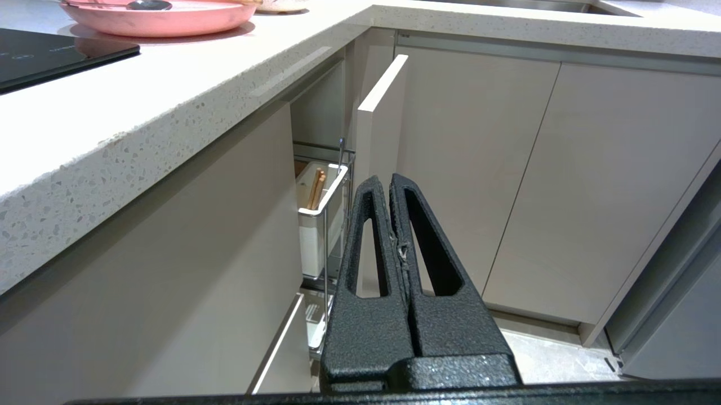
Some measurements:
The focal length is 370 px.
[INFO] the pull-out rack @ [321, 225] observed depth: 0.638 m
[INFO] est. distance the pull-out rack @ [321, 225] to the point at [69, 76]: 0.422 m
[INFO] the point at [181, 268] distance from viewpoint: 0.302 m
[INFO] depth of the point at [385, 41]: 0.734 m
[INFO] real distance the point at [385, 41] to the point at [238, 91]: 0.523 m
